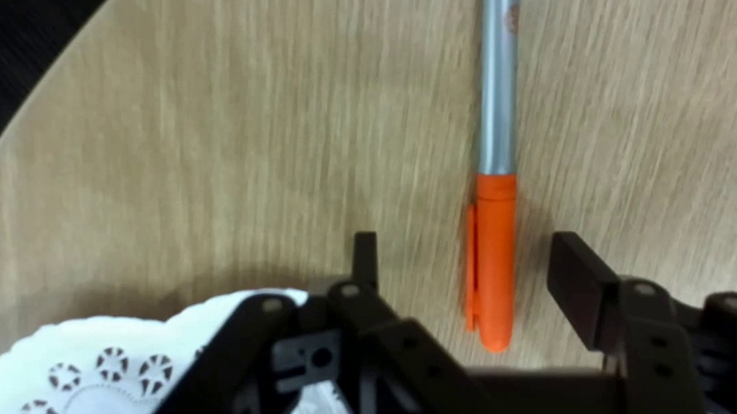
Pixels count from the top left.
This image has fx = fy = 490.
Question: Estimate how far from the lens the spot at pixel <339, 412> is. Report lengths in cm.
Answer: 19.3

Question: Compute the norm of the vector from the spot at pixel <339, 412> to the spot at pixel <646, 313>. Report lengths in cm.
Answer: 12.4

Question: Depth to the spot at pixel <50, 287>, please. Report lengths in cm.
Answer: 18.4

